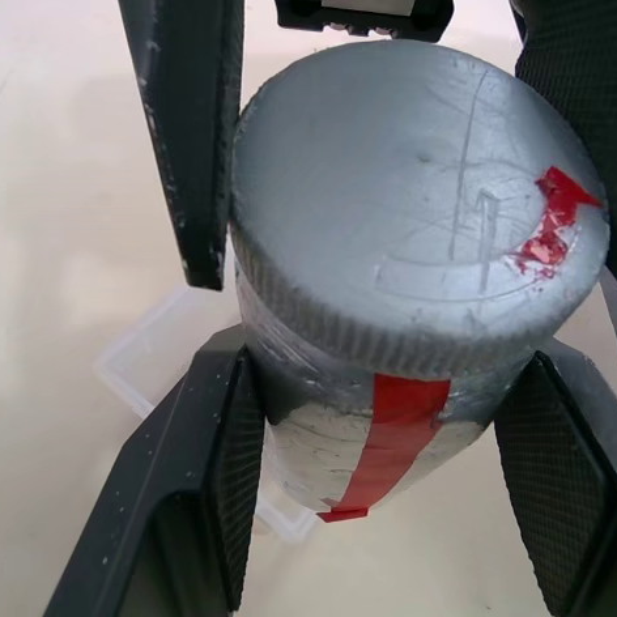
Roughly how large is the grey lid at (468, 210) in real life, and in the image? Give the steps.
Real size ≈ 4.3 cm
Edge pixels: (234, 202), (605, 215)
Size in the image = √((605 − 234)² + (215 − 202)²) = 371 px
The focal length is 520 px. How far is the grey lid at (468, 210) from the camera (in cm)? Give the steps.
Distance = focal length × real size / size in the image = 520 × 4.3 / 371 = 6.0 cm
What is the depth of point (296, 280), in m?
0.055
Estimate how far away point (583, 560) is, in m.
0.063
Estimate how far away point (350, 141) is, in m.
0.061
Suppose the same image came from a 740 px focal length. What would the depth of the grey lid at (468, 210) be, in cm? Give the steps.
Distance = focal length × real size / size in the image = 740 × 4.3 / 371 = 8.6 cm
